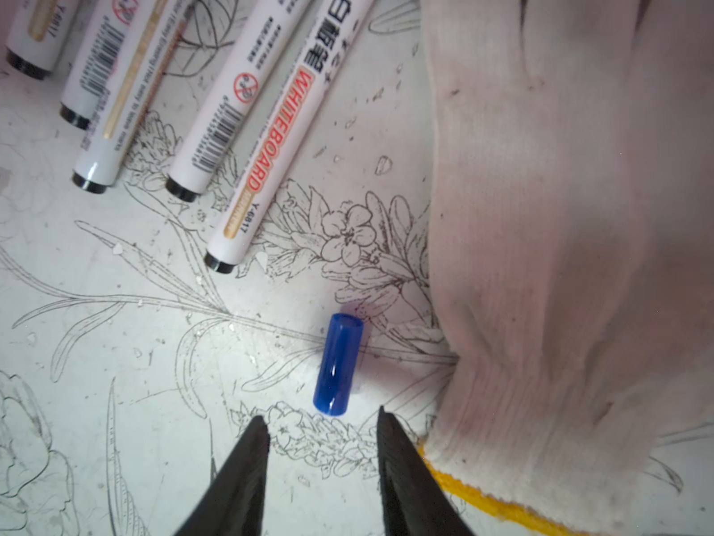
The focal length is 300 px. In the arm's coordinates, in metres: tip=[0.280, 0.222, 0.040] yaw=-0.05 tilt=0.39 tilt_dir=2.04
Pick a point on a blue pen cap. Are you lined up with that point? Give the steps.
Blue pen cap: pixel (345, 326)
Where the gripper would land: (332, 402)
Gap right in the image ≈ 0.005 m
Gap up in the image ≈ 0.027 m
Image right, in the arm's axes = (cos(yaw), sin(yaw)) = (cos(-0.05), sin(-0.05)) = (0.999, -0.050)
Image up, in the arm's axes = (-sin(yaw), cos(yaw)) = (0.050, 0.999)
Move = gap right * image right + gap up * image up = 0.005 * (0.999, -0.050) + 0.027 * (0.050, 0.999) = (0.006, 0.027) m
New position = tip + move = (0.280, 0.222) + (0.006, 0.027) = (0.286, 0.249) m
Distance to move = sqrt(0.006^2 + 0.027^2) = 0.028 m
Lined up (within 0.02 m)? 0.028 >= 0.02, so no
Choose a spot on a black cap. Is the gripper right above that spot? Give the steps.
Black cap: pixel (184, 194)
Where the gripper would land: (332, 402)
Gap right in the image ≈ -0.057 m
Gap up in the image ≈ 0.071 m
Image right, in the arm's axes = (cos(yaw), sin(yaw)) = (cos(-0.05), sin(-0.05)) = (0.999, -0.050)
Image up, in the arm's axes = (-sin(yaw), cos(yaw)) = (0.050, 0.999)
Move = gap right * image right + gap up * image up = -0.057 * (0.999, -0.050) + 0.071 * (0.050, 0.999) = (-0.053, 0.074) m
New position = tip + move = (0.280, 0.222) + (-0.053, 0.074) = (0.227, 0.296) m
Distance to move = sqrt((-0.053)^2 + 0.074^2) = 0.091 m
Lined up (within 0.02 m)? 0.091 >= 0.02, so no
